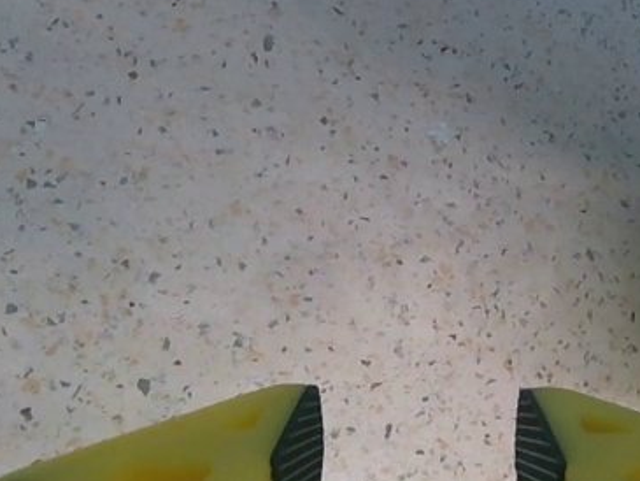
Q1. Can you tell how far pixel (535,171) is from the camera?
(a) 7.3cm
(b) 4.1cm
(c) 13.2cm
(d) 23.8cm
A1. d

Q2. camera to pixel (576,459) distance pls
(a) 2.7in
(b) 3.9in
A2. a

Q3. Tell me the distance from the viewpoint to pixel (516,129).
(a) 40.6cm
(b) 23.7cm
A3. b

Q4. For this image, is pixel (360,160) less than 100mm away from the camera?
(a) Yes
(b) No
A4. b

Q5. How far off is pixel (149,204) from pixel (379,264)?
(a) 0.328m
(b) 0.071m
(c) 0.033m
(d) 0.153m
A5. b

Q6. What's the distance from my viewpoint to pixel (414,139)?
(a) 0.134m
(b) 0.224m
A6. b

